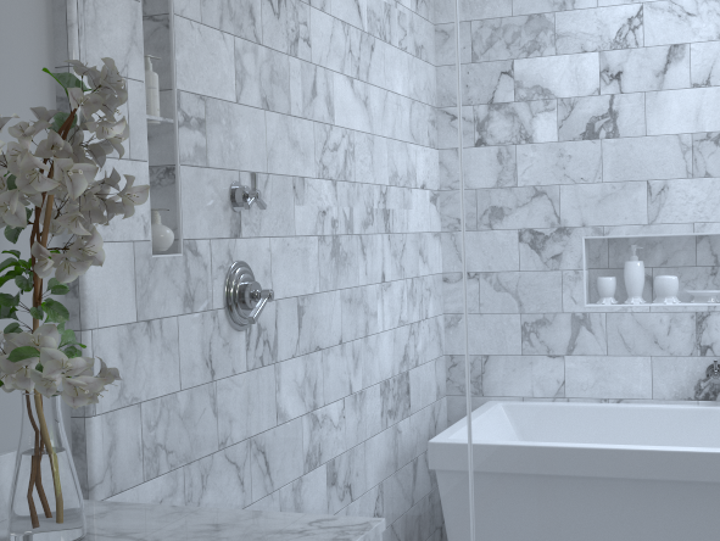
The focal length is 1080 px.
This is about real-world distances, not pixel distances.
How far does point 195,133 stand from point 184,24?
0.63 meters

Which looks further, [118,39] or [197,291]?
[118,39]

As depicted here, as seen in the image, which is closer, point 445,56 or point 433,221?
point 433,221

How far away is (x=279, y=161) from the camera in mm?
5473

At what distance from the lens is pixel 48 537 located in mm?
1618

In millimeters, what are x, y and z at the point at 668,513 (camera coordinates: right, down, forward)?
(1304, 1029, 4571)

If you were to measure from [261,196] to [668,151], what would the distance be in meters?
2.27

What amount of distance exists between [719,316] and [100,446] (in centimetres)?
418

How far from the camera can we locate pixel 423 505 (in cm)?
551

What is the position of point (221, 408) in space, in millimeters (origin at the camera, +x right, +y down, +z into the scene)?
(-615, 612, 4774)

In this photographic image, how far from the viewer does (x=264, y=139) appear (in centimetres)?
548

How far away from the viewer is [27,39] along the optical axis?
1917mm

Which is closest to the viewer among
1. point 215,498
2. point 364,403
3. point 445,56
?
point 215,498

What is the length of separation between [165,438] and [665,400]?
2515 millimetres

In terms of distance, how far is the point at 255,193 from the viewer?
5212 mm

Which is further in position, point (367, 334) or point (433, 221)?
point (433, 221)

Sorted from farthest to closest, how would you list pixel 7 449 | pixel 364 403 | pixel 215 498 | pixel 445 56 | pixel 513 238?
pixel 445 56
pixel 513 238
pixel 364 403
pixel 215 498
pixel 7 449

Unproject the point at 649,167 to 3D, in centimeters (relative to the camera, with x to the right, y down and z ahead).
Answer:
(159, -56, 593)

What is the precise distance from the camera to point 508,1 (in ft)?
21.6

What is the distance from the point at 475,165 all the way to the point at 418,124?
0.41m

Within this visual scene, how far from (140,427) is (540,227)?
101 inches

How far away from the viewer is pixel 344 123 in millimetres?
5829

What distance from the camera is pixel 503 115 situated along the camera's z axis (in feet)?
20.9
